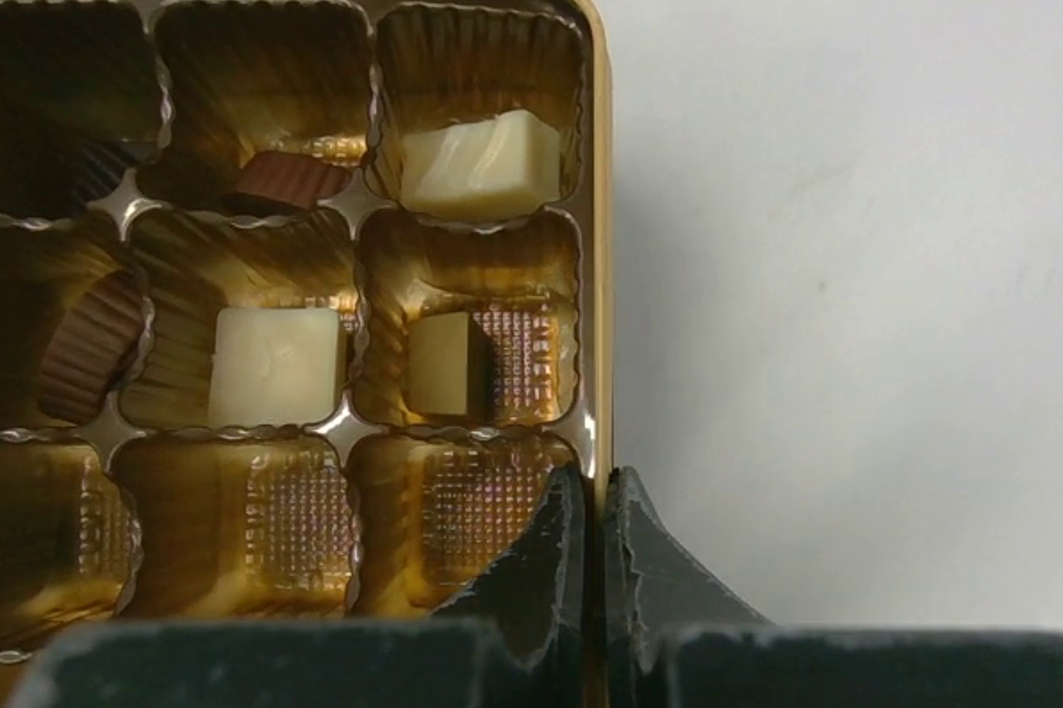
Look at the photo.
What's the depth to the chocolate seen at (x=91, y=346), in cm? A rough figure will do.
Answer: Measured from the camera, the chocolate seen at (x=91, y=346) is 17cm away.
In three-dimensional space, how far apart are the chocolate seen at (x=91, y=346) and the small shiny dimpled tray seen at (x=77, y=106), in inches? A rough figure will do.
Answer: The 3D distance between the chocolate seen at (x=91, y=346) and the small shiny dimpled tray seen at (x=77, y=106) comes to 2in.
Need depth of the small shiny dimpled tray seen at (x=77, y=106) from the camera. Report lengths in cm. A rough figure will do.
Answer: From the viewpoint of this photo, the small shiny dimpled tray seen at (x=77, y=106) is 17cm away.
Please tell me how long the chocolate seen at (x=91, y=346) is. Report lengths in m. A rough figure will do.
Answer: Lengthwise, the chocolate seen at (x=91, y=346) comes in at around 0.03m.
